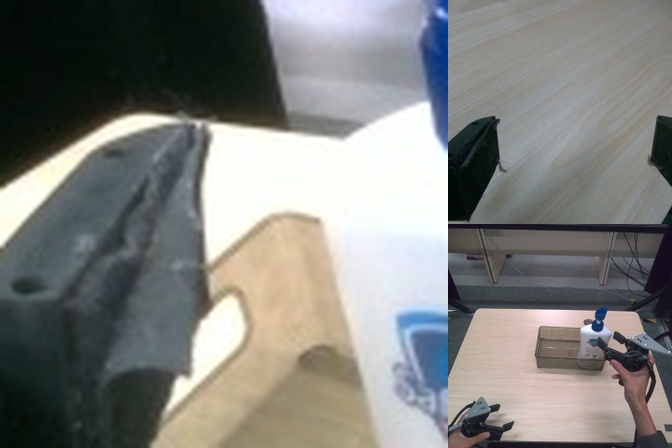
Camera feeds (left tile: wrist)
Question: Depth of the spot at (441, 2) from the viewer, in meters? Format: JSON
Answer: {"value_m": 0.14}

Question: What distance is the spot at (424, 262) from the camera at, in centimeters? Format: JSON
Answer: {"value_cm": 15}

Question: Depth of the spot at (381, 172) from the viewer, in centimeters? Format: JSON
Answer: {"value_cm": 16}

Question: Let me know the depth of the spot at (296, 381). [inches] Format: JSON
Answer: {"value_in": 17}

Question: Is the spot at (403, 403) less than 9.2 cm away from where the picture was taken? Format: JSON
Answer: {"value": false}

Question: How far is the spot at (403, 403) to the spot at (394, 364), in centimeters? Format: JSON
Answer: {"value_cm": 1}

